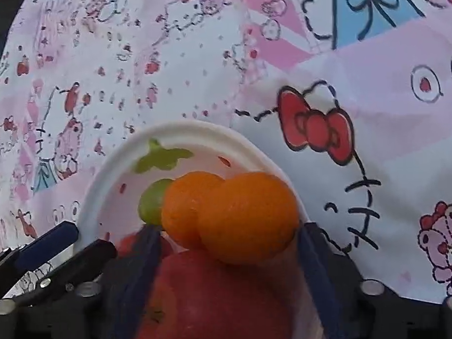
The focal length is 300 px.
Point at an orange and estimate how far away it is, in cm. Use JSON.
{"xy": [247, 220], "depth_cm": 10.9}
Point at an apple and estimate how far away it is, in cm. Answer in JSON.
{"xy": [215, 331], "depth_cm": 10.4}
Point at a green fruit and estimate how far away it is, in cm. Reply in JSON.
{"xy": [149, 208], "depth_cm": 18.4}
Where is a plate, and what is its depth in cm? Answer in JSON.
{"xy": [168, 151], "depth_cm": 19.8}
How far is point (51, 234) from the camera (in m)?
0.200
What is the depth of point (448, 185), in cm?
10.2
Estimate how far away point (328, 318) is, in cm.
6.7
